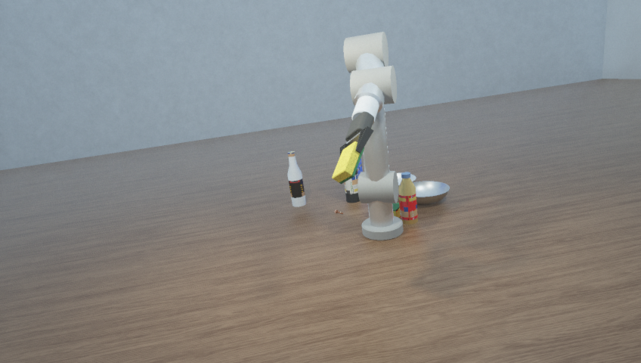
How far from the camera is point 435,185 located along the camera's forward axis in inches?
59.72

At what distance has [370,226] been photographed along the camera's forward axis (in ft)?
4.044

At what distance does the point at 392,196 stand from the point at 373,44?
1.451 feet

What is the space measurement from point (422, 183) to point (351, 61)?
65.9 cm

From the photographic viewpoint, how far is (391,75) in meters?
1.016

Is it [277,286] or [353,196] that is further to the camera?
[353,196]

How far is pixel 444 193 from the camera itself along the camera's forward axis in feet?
4.563

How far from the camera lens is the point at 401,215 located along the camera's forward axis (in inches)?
51.32

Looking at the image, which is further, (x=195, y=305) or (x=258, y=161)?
(x=258, y=161)

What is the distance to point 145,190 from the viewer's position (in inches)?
88.27

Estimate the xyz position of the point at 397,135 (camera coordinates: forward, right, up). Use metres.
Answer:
(2.800, 0.570, 0.336)

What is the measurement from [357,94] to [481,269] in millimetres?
552

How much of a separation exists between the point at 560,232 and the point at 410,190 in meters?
0.441

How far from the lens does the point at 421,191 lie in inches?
60.36

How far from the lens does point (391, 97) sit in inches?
40.05

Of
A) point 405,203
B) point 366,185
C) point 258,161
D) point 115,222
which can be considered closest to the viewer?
point 366,185

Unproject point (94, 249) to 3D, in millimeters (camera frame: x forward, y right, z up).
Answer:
(1451, -863, -261)
